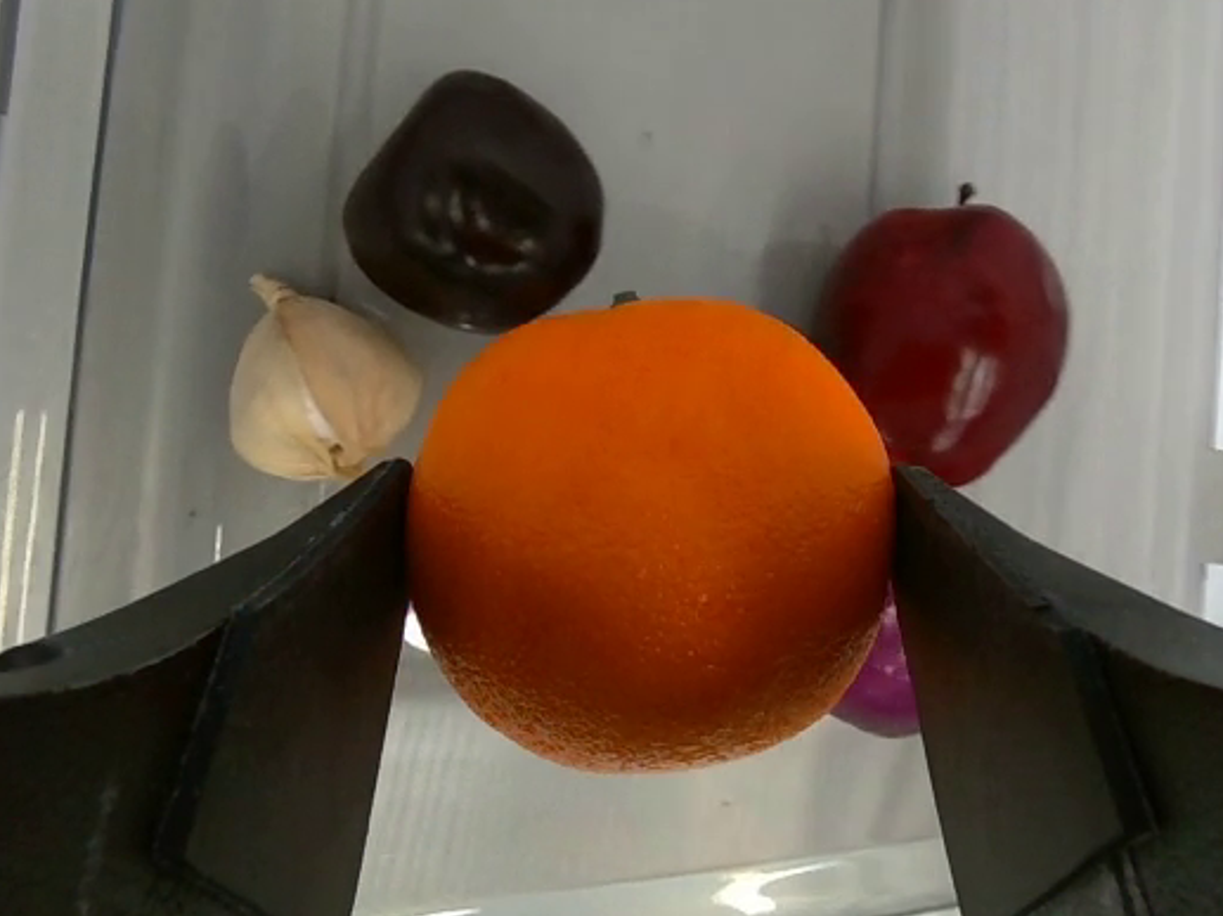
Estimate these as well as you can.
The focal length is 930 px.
Scanning the photo from the right edge inward, does the apple near <947, 339> show up earlier than the garlic near <320, 386>? -> yes
Would a hand coming straight in from the left edge of the frame pass the apple near <947, 339>'s horizontal position before reaching the garlic near <320, 386>'s? -> no
